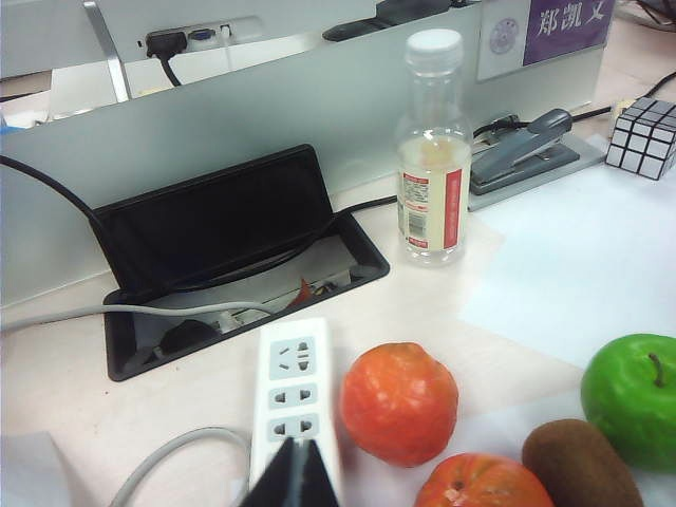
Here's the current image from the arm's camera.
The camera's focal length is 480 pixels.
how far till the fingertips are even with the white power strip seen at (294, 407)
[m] about 0.170 metres
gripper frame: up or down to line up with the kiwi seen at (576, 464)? down
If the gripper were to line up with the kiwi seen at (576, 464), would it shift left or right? right
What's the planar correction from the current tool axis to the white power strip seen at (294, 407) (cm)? 2.8 centimetres to the left, 16.9 centimetres down
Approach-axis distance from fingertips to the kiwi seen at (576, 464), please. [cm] about 10.8 centimetres
